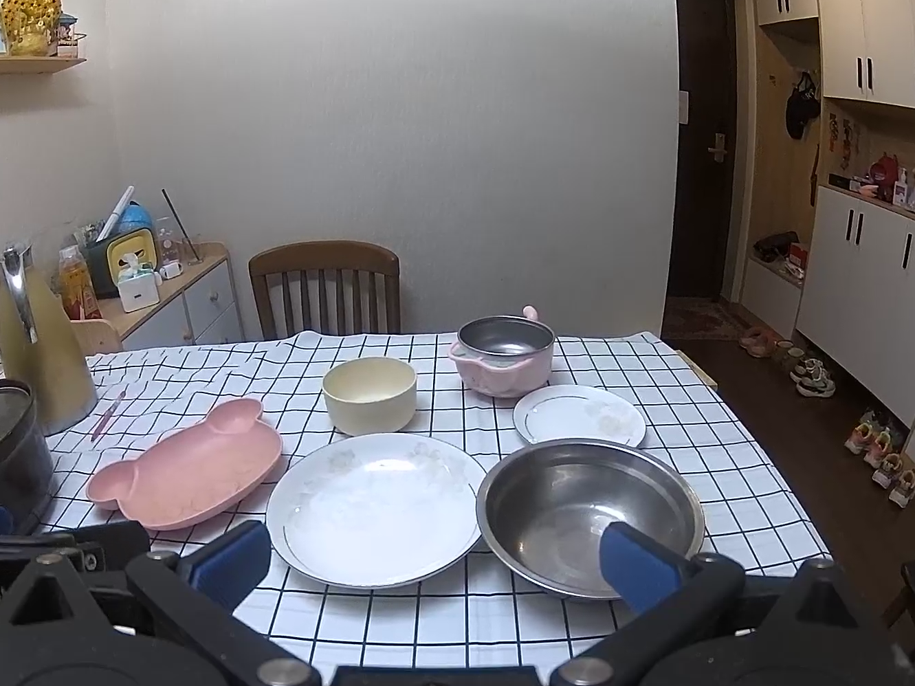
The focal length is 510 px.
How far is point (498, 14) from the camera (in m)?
1.02
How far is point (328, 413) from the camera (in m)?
0.63
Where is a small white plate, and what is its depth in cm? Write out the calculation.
Pixel: (579, 416)
Edges: (513, 413), (643, 417)
Size in pixels = sqrt((643 - 513)^2 + (417 - 413)^2) = 130 px
Actual size: about 15.6 cm
Distance = focal length * actual size / size in pixels = 510 * 15.6 / 130 = 61.2 cm
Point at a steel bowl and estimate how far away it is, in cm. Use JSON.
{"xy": [586, 512], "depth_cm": 46.2}
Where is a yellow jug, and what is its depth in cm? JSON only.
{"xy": [43, 344], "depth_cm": 56.7}
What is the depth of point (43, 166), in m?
0.88
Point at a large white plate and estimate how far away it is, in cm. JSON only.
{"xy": [377, 509], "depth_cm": 47.4}
